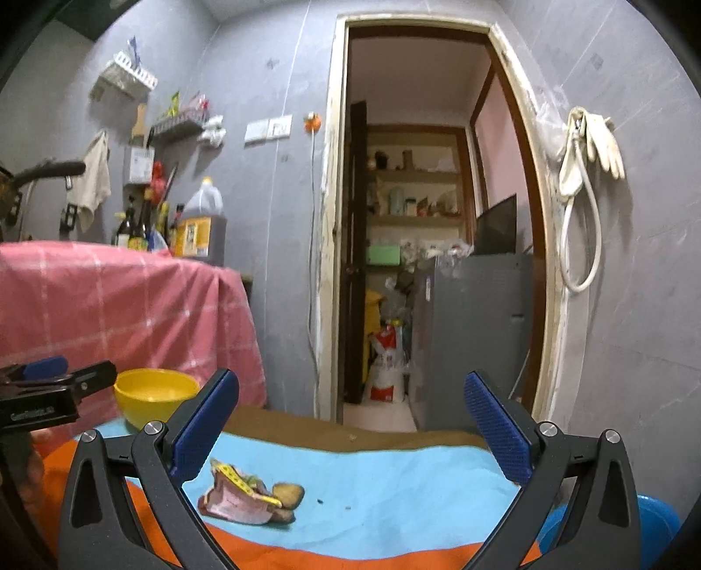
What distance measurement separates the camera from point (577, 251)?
23.86 inches

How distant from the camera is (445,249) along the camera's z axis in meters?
1.966

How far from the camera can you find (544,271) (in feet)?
2.304

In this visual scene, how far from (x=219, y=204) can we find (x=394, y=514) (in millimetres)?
719

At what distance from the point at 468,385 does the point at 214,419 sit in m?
0.104

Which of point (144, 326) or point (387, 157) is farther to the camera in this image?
point (387, 157)

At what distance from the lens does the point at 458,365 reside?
1.056m

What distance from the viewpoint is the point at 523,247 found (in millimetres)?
1084

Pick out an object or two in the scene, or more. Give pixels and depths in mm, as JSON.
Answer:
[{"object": "brownish scrap", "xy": [287, 496], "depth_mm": 202}]

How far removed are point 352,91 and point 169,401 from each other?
213.7 cm

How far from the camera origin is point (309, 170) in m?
0.759

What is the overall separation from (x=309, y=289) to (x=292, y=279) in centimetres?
6.2

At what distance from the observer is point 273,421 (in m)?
0.351

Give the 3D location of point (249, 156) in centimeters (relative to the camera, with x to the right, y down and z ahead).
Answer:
(-33.1, -46.2, 78.7)

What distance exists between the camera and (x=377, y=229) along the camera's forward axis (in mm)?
2052

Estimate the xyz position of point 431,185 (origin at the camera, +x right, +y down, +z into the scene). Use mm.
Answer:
(676, -866, 1990)

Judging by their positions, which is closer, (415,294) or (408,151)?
(415,294)

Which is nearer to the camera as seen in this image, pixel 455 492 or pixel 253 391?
pixel 455 492
